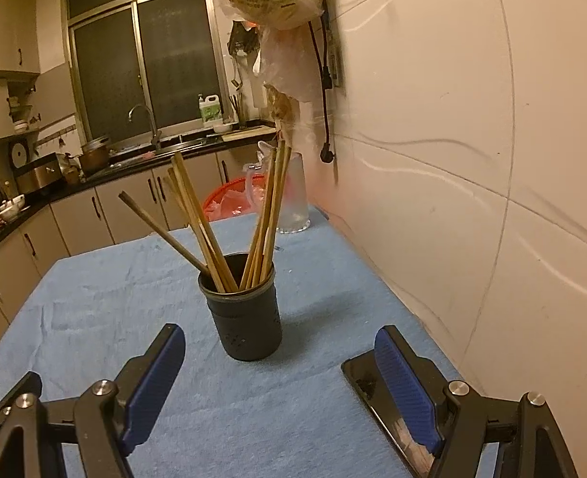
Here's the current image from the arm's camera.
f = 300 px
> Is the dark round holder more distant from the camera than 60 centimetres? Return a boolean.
false
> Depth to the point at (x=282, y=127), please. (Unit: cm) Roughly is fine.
134 centimetres
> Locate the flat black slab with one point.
(x=388, y=413)
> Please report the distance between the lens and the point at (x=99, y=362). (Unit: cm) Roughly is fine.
31 centimetres
